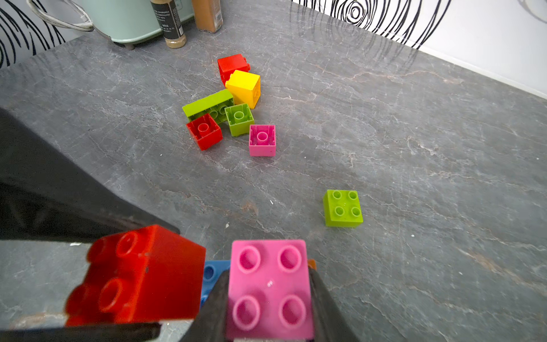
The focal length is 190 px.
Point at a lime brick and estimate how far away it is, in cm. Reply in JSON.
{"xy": [238, 113], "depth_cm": 25.1}
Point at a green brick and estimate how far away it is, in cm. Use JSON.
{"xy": [340, 201], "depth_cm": 19.6}
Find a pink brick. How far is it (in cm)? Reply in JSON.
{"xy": [268, 291], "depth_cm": 7.3}
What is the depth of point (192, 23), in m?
0.403
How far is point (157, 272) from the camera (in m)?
0.075
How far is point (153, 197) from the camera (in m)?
0.215
